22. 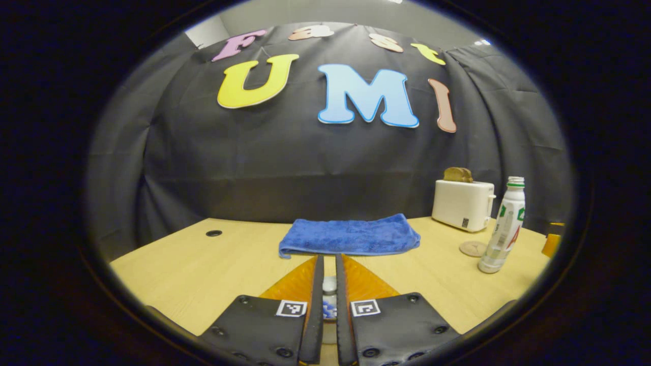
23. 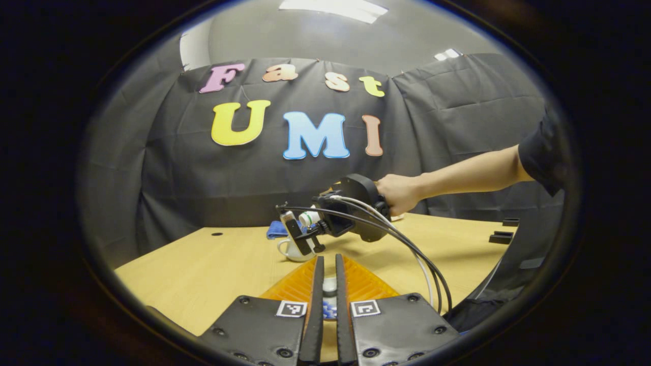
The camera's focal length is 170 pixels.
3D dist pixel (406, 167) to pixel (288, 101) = 93.7 centimeters
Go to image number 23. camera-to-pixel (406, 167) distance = 103.2 centimeters
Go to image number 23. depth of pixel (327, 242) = 55.7 centimeters
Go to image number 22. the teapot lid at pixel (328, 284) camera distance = 9.2 centimeters
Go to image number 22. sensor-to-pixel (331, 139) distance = 52.7 centimeters
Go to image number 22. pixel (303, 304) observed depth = 6.4 centimeters
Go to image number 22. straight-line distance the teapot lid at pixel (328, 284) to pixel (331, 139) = 50.9 centimeters
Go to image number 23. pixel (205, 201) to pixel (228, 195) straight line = 15.6 centimeters
